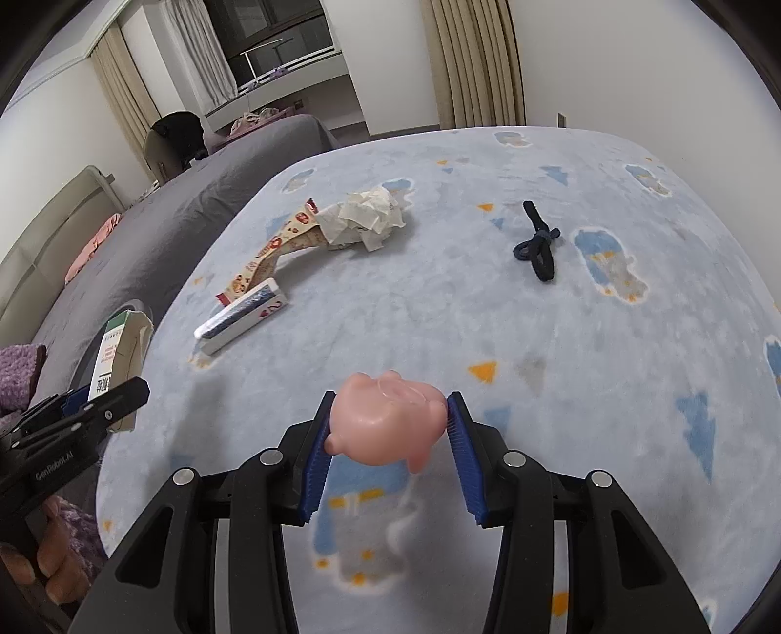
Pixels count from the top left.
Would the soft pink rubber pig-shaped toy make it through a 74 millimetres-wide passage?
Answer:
Yep
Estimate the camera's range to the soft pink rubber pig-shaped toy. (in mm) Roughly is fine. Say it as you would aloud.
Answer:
Ninety-three millimetres
